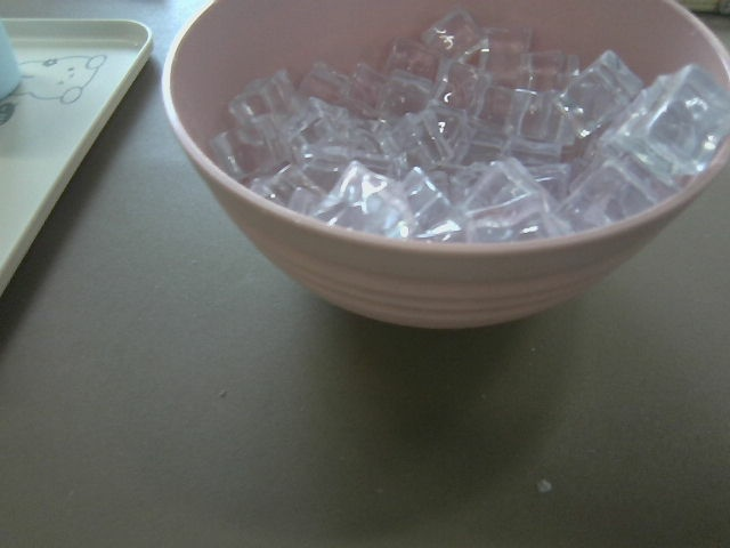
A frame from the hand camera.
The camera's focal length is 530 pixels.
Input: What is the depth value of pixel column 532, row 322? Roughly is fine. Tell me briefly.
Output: 0.22 m, roughly.
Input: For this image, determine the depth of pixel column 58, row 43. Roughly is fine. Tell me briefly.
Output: Looks like 0.42 m.
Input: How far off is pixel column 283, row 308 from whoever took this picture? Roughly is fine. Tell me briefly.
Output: Maybe 0.23 m.
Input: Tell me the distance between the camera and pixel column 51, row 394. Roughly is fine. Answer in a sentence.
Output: It's 0.21 m away.
